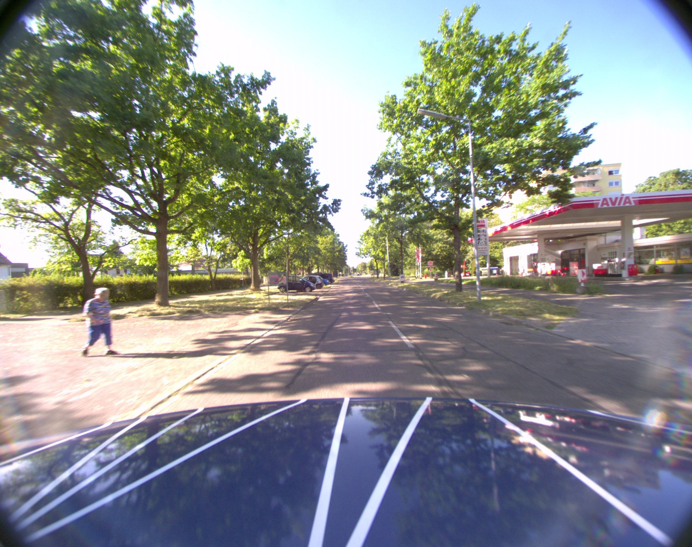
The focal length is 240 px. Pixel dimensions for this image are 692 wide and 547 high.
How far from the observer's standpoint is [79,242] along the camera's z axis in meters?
15.4

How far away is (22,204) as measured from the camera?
13.1m

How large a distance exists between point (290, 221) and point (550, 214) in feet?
59.6

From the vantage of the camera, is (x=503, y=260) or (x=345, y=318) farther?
(x=503, y=260)

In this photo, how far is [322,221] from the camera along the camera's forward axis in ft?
77.2

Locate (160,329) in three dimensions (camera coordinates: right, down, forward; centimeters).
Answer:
(-650, 186, 845)

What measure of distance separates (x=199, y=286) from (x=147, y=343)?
73.8 ft

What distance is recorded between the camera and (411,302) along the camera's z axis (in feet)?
43.2

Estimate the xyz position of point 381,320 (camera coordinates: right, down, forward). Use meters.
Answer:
(1.16, 1.53, 8.39)

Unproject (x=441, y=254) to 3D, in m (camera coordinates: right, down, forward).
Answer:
(17.66, -4.07, 45.41)

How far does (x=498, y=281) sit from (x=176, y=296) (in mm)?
27998

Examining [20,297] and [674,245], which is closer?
[20,297]

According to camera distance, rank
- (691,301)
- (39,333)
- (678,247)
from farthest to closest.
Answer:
(678,247) > (691,301) > (39,333)

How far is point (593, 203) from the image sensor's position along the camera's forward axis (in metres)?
14.5

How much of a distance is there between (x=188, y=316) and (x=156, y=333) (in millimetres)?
2998

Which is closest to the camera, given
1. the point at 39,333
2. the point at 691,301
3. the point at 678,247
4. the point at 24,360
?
the point at 24,360

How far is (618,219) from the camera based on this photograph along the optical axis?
771 inches

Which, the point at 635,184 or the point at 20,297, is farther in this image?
the point at 635,184

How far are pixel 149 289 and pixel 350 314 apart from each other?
1927 cm

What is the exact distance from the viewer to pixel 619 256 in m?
18.1

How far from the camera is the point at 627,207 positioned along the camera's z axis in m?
15.5

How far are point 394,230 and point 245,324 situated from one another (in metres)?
22.8

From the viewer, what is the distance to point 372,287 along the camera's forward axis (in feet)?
86.3
